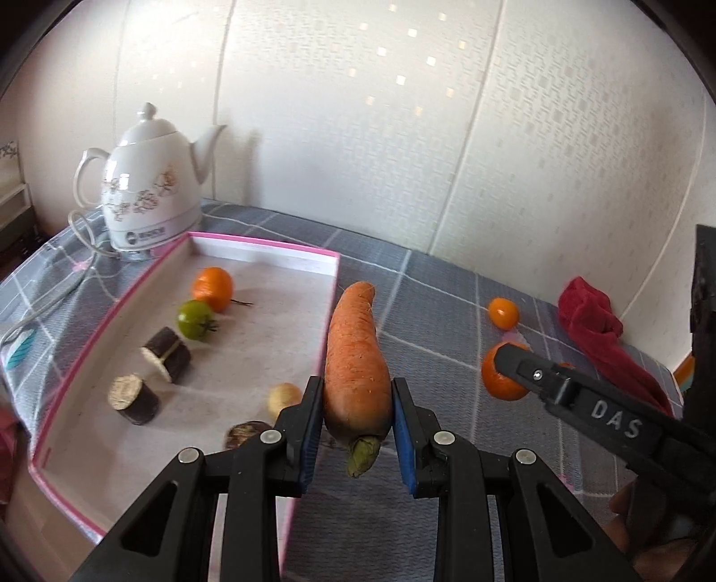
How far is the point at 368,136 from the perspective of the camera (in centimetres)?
31.0

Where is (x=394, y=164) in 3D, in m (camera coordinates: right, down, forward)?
(0.051, -0.196, 0.326)

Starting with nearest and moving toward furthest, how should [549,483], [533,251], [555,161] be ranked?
[549,483] → [555,161] → [533,251]

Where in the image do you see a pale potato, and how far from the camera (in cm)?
[284, 396], 16.4 cm

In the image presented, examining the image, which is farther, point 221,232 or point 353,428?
point 221,232

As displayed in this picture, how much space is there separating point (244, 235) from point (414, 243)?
0.791 ft

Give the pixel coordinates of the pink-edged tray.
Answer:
(324, 314)

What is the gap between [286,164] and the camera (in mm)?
363

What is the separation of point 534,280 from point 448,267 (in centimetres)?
14.8

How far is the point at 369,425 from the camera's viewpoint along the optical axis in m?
0.10

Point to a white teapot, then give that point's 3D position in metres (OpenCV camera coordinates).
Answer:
[147,193], at (-0.238, -0.136, 0.226)

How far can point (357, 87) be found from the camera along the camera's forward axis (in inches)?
10.54

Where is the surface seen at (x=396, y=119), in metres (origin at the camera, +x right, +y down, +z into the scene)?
(0.052, -0.246, 0.286)

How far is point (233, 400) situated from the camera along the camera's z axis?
175 millimetres

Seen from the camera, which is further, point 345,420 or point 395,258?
point 395,258

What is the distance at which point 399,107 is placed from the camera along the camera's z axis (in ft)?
0.90

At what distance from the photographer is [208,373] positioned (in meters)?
0.18

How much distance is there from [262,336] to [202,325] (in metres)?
0.05

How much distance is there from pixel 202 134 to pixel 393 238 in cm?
31.4

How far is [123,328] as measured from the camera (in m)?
0.18

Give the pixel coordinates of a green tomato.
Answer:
(194, 318)

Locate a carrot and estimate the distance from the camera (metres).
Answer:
[355,363], 0.111 metres
